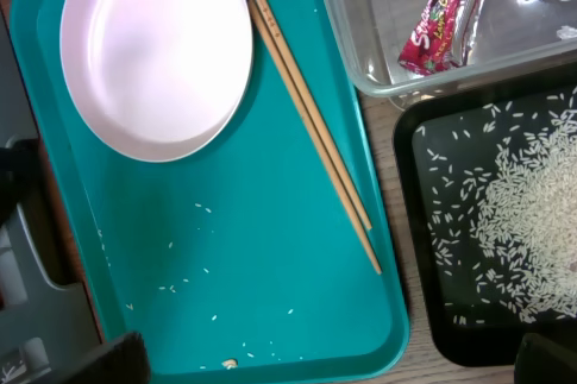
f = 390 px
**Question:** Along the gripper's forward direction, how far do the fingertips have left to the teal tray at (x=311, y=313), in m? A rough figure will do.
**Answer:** 0.20 m in the pointing direction.

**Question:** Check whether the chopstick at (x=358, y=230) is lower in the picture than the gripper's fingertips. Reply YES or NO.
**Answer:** NO.

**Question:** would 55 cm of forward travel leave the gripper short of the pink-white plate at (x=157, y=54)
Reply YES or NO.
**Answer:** NO.

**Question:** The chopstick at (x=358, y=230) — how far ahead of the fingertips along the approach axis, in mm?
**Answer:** 202 mm from the fingertips.

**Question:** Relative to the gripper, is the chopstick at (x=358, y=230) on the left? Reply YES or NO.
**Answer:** NO.

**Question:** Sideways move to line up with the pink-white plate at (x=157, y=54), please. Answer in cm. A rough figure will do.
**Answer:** 15 cm to the left.

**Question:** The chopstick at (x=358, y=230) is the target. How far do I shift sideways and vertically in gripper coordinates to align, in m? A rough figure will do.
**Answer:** The in-plane displacement from the gripper axis to the chopstick at (x=358, y=230) amounts to 0.02 m to the right and 0.07 m down.

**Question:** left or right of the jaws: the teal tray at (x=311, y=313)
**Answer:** Left!

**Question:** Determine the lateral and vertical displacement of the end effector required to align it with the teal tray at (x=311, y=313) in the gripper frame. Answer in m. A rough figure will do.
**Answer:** It's 0.02 m to the left and 0.15 m down.

